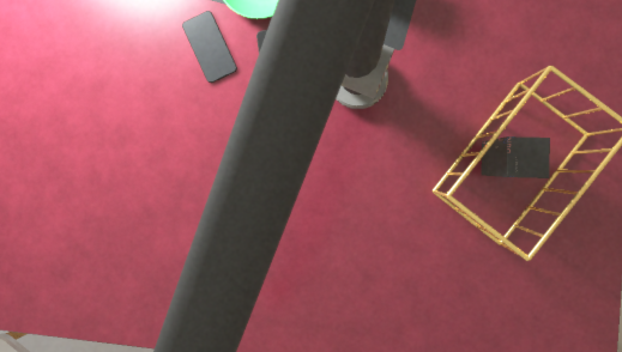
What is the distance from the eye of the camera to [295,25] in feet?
1.338

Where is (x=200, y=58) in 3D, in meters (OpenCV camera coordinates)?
(-0.230, -0.247, 1.162)

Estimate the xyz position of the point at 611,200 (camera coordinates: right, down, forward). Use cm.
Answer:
(59.6, 4.8, 109.9)

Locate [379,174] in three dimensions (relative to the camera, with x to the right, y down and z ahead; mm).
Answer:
(139, -4, 1140)

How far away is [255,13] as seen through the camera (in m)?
1.137

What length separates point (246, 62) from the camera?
116.1 cm

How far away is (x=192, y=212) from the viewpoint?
1.177m

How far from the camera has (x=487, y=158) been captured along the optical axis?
1070 mm

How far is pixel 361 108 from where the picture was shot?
1123 mm

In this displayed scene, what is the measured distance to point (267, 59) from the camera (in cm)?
42.3

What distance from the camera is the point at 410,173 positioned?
1134 millimetres

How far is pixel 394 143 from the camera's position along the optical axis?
113.6 cm
